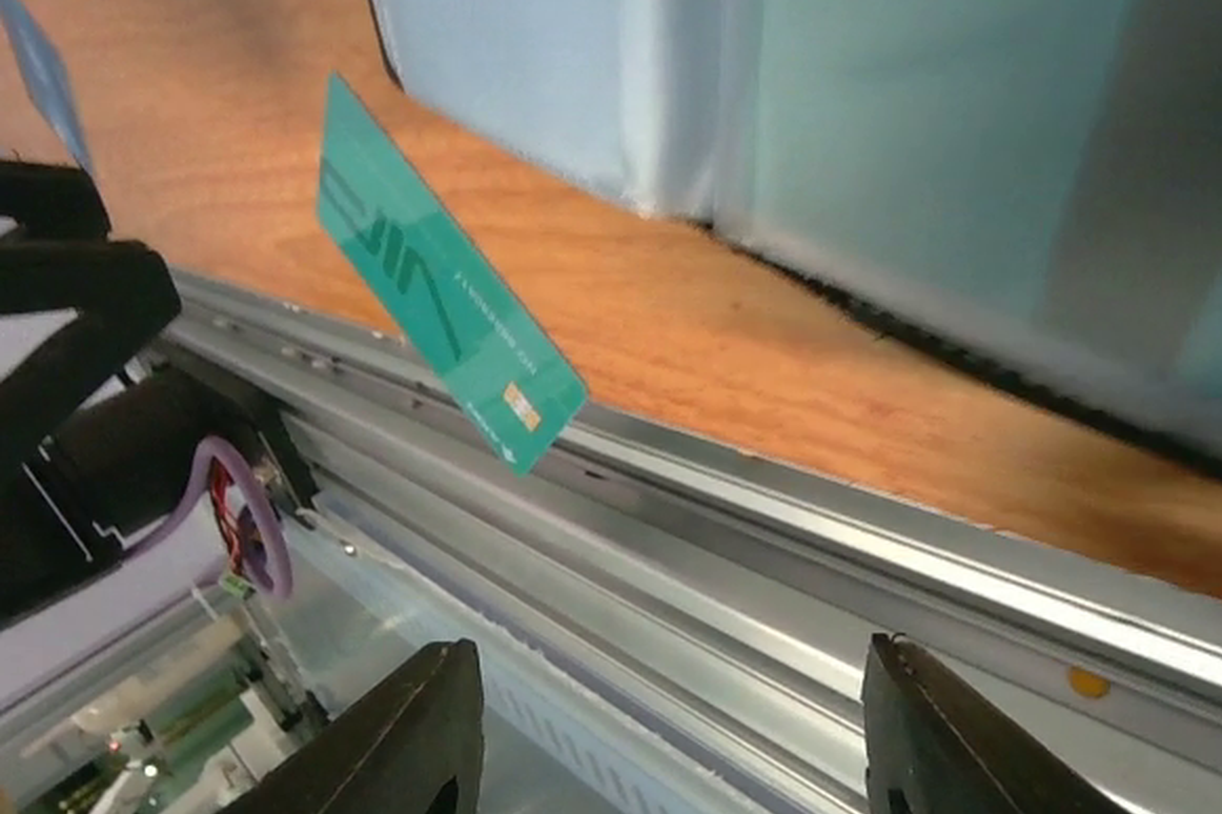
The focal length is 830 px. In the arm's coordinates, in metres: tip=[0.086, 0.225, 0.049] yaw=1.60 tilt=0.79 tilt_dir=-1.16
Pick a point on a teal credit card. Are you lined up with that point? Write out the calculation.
Teal credit card: pixel (409, 249)
Spot straight below the gripper: (875, 487)
Gap right in the image ≈ -0.117 m
Gap up in the image ≈ -0.009 m (measured in the arm's xy plane; from this camera angle, the point appears above the landing spot)
Image right, in the arm's axes = (cos(yaw), sin(yaw)) = (cos(1.60), sin(1.60)) = (-0.029, 1.000)
Image up, in the arm's axes = (-sin(yaw), cos(yaw)) = (-1.000, -0.029)
Move = gap right × image right + gap up × image up = -0.117 × (-0.029, 1.000) + (-0.009) × (-1.000, -0.029) = (0.012, -0.117) m
Target = tip + move = (0.086, 0.225) + (0.012, -0.117) = (0.098, 0.108) m
Length of the move = √(0.012² + (-0.117)²) = 0.118 m
Lined up (within 0.02 m)? 0.118 ≥ 0.02, so no
